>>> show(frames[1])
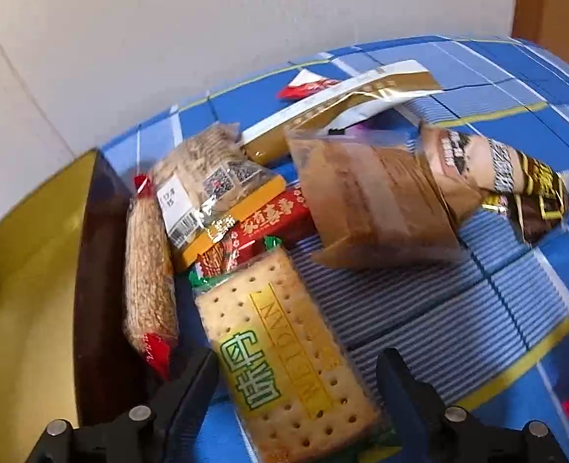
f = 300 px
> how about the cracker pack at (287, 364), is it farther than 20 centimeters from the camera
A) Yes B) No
B
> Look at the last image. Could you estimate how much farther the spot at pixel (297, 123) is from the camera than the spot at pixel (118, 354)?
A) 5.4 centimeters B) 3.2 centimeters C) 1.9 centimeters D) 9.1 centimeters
A
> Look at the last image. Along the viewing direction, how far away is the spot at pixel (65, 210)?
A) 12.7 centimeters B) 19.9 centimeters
B
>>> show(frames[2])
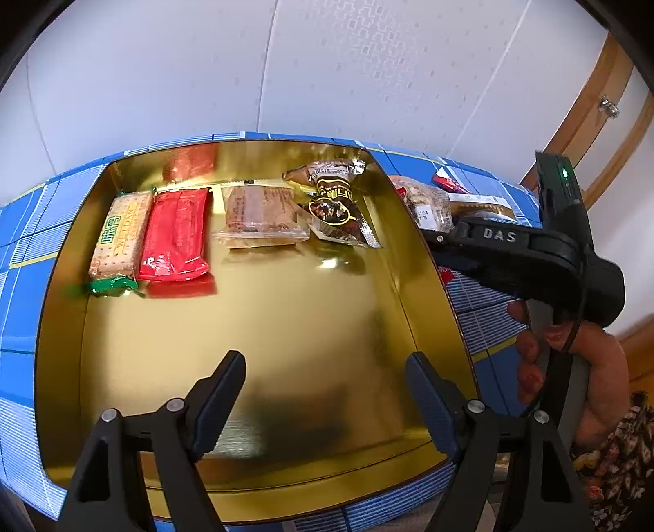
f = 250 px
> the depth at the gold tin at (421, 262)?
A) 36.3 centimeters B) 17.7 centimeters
B
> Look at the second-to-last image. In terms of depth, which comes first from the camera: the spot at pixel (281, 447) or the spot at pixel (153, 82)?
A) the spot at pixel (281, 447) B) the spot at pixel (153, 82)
A
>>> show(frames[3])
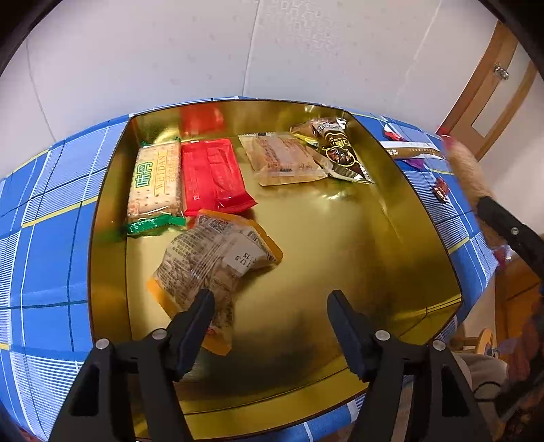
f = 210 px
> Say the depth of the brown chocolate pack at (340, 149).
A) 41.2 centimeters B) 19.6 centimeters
B
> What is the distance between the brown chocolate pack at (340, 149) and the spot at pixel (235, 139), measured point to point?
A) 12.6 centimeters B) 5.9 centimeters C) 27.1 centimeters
A
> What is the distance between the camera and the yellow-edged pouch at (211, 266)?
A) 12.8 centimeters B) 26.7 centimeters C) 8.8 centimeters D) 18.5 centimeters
A
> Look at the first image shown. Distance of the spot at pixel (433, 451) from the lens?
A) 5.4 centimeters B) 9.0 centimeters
A
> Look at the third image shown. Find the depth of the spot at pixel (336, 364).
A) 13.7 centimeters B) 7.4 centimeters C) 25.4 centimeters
A
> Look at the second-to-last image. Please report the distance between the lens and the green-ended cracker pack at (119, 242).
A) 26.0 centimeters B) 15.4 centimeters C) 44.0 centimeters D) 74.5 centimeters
B
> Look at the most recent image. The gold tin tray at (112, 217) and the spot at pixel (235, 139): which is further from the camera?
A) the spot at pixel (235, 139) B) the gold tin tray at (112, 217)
A
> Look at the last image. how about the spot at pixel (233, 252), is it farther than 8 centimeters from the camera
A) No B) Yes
B
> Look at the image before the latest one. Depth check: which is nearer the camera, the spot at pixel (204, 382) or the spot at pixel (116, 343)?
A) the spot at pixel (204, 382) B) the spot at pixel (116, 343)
A
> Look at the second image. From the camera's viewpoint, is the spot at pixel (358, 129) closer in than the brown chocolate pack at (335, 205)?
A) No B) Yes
A
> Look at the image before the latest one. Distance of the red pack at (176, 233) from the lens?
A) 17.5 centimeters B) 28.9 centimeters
A
